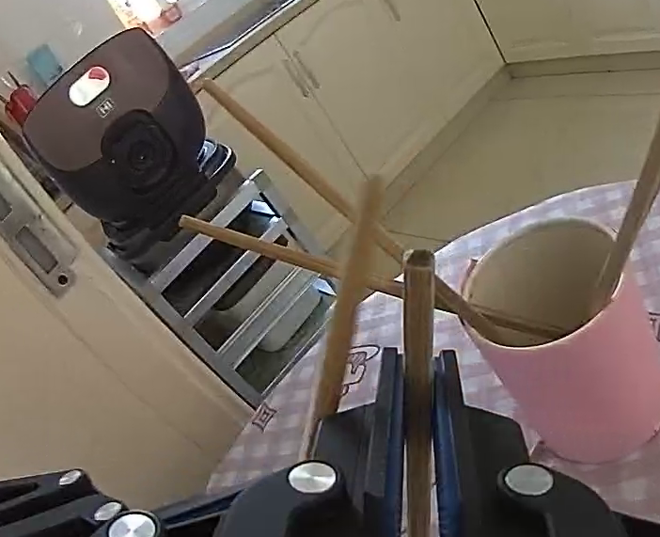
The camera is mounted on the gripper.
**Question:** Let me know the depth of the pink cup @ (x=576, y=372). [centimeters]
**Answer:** 22.6 centimeters

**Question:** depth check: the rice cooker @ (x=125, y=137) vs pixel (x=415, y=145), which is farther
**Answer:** pixel (x=415, y=145)

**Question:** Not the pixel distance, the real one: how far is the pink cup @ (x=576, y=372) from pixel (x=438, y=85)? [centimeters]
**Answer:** 199.0 centimeters

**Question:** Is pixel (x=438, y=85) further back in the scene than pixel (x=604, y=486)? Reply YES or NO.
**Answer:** YES

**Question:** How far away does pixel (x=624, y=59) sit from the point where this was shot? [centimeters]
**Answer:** 180.8 centimeters

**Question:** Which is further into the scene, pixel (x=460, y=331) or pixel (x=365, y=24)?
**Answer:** pixel (x=365, y=24)

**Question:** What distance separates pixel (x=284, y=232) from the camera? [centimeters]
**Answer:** 110.2 centimeters

